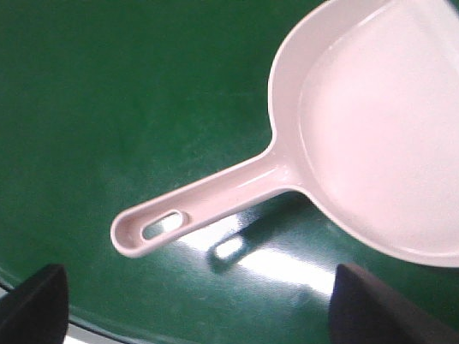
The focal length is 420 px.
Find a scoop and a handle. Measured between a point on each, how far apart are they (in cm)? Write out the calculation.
Scoop: pixel (379, 89), depth ≈ 32.8 cm
Handle: pixel (242, 186), depth ≈ 27.5 cm
Gap in the image plane ≈ 13.3 cm
Depth gap = 32.8 − 27.5 = 5.3 cm
Straight-line distance = √(gap in the image plane² + depth gap²) = √(13.3² + 5.3²) = 14.3 cm
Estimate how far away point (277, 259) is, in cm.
33.0
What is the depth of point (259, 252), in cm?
33.6
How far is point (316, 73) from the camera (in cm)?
34.4
